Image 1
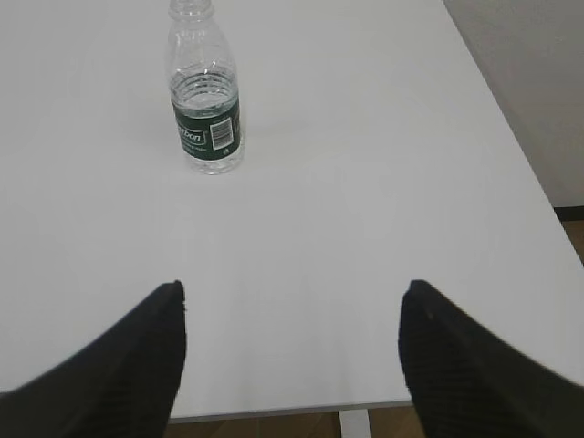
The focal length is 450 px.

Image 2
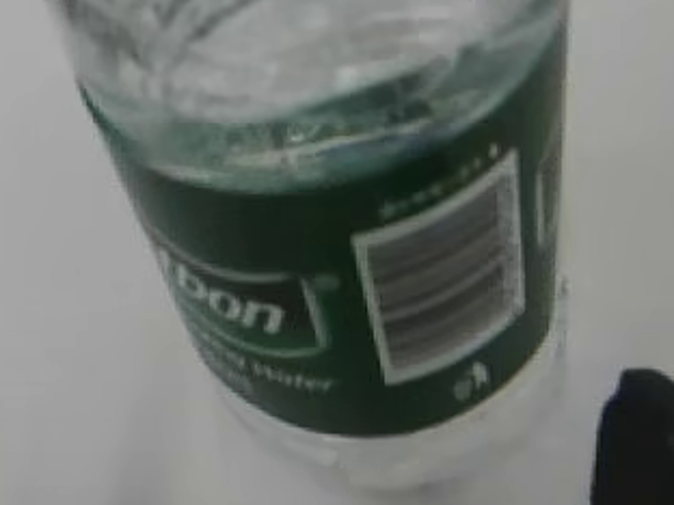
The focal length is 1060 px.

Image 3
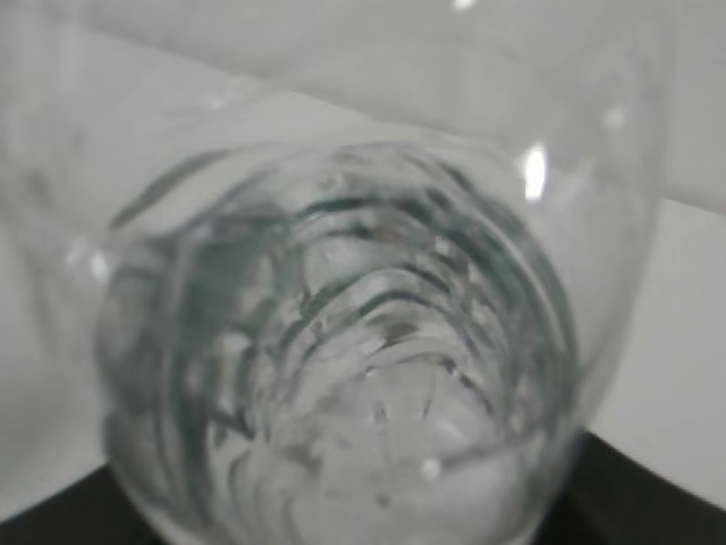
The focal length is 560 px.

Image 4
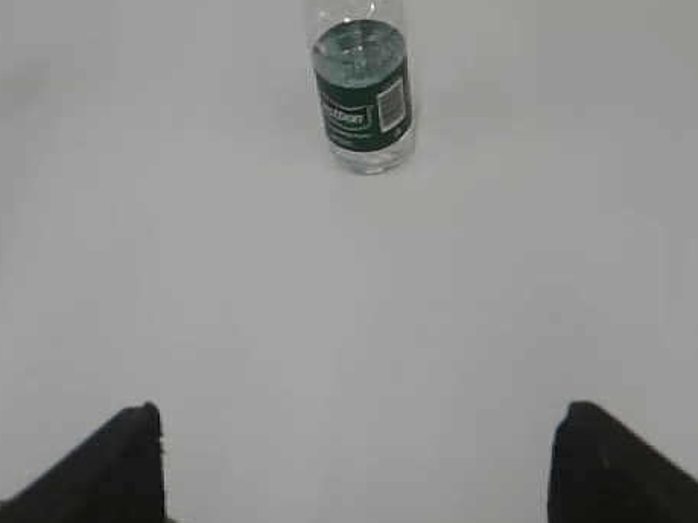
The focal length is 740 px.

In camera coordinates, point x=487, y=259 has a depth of 45.2 centimetres.
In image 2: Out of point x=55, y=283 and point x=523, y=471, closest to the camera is point x=523, y=471.
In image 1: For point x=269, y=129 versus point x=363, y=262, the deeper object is point x=269, y=129.
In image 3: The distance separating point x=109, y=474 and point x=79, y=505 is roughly 0.9 centimetres.
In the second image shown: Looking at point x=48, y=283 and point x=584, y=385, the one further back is point x=48, y=283.
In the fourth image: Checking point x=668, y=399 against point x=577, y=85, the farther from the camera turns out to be point x=577, y=85.
